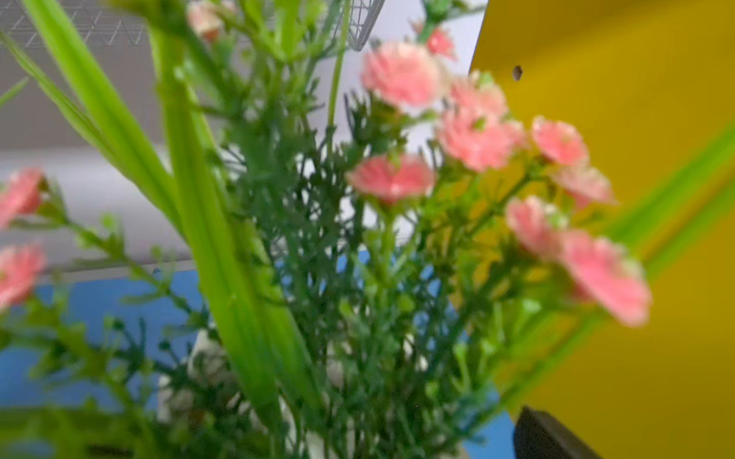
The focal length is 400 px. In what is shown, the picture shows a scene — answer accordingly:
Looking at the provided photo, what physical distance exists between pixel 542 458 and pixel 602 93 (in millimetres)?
99

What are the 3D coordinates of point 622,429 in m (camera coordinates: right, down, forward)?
(0.078, 0.058, 0.138)

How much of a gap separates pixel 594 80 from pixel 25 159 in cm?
43.6

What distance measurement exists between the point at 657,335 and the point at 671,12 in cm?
8.0

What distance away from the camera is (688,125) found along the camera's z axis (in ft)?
0.36

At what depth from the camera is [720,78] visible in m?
0.10

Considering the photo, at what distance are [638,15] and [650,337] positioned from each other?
0.276ft

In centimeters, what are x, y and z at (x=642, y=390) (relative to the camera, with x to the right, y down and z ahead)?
(7.9, 4.4, 12.9)

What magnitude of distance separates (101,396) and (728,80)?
11.75 inches

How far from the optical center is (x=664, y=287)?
0.393 ft

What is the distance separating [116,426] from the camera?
0.08 meters

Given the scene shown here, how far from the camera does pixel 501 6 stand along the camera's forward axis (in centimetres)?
16.7

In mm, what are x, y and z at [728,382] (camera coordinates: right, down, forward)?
(85, 34, 108)

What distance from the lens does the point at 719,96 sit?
10.3cm

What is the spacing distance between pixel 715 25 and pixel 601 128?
3.5 cm

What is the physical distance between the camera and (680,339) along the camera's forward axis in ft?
0.39

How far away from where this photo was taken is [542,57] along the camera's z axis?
0.15m

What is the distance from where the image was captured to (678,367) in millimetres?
119
